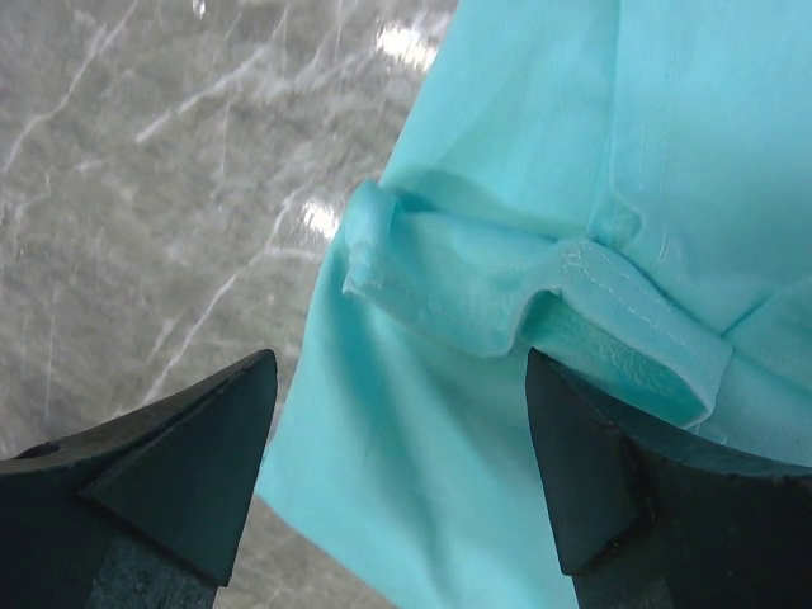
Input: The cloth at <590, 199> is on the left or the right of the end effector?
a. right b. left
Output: a.
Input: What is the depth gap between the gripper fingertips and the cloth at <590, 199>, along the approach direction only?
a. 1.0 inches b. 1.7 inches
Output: b.
